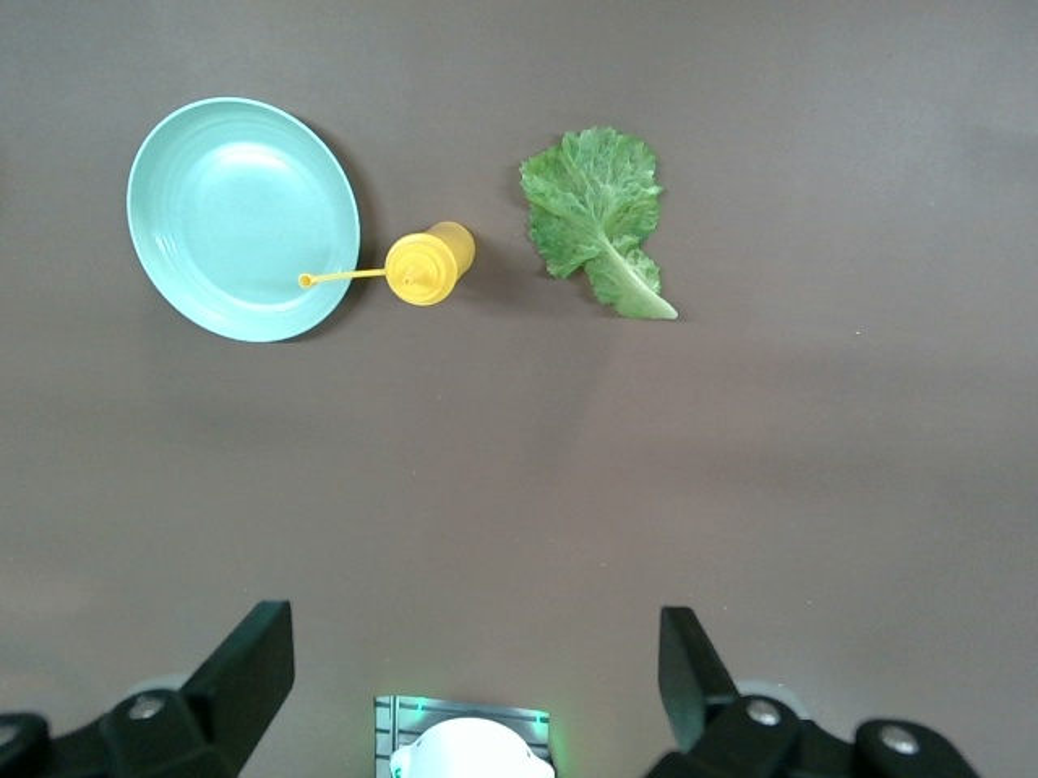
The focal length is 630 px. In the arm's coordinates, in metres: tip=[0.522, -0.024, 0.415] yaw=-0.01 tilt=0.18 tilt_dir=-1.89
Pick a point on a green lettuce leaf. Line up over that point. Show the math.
Green lettuce leaf: at (592, 190)
Spot straight below the gripper: (531, 327)
Gap right in the picture ≈ 0.052 m
Gap up in the picture ≈ 0.118 m
Picture right, in the arm's axes = (cos(yaw), sin(yaw)) = (cos(-0.01), sin(-0.01)) = (1.000, -0.010)
Picture up, in the arm's axes = (-sin(yaw), cos(yaw)) = (0.010, 1.000)
Move = gap right × picture right + gap up × picture up = 0.052 × (1.000, -0.010) + 0.118 × (0.010, 1.000) = (0.053, 0.117) m
Goal = tip + move = (0.522, -0.024) + (0.053, 0.117) = (0.575, 0.093) m
Length of the move = √(0.053² + 0.117²) = 0.128 m
Lined up already (within 0.02 m)? 0.128 ≥ 0.02, so no
